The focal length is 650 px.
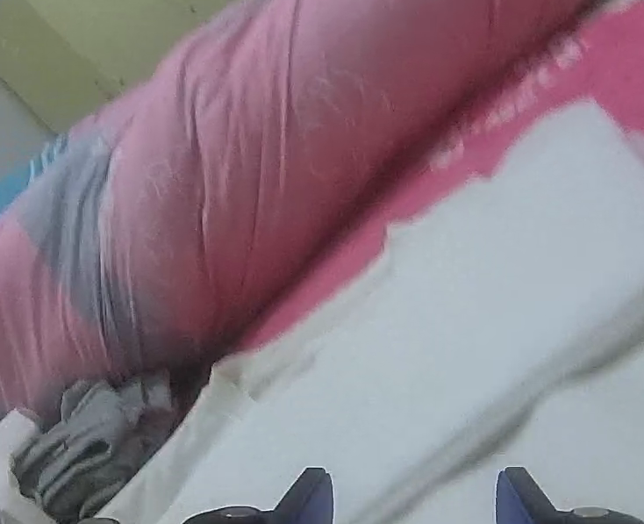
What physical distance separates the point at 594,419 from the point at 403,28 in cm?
41.9

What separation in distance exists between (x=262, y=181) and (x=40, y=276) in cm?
24.2

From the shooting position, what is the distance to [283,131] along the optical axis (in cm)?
55.2

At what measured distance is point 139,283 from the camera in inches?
23.09

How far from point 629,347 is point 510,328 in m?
0.06

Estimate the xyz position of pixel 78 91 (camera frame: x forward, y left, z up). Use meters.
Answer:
(2.149, 0.864, 0.604)

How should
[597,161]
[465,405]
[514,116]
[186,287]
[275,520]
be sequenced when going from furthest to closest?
[186,287] → [514,116] → [597,161] → [465,405] → [275,520]

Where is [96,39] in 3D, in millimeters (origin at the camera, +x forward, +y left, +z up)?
(2066, 784, 761)

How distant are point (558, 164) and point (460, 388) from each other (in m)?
0.17

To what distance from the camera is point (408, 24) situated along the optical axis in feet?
1.74

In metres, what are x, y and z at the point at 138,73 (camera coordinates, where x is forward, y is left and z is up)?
(2.107, 0.631, 0.640)

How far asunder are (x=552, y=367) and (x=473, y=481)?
0.05m

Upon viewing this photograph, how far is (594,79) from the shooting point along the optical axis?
439 mm

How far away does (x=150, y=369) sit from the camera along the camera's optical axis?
2.078 feet

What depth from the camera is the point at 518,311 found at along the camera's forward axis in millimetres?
269

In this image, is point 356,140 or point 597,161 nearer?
point 597,161

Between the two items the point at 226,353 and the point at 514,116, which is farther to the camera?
the point at 226,353

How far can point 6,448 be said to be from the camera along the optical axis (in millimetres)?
535

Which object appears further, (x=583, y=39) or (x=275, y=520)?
(x=583, y=39)

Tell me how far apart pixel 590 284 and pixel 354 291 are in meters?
0.24

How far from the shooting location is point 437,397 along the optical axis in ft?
0.89

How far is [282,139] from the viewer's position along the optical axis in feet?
1.82

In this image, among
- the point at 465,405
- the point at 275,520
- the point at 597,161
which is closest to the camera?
the point at 275,520
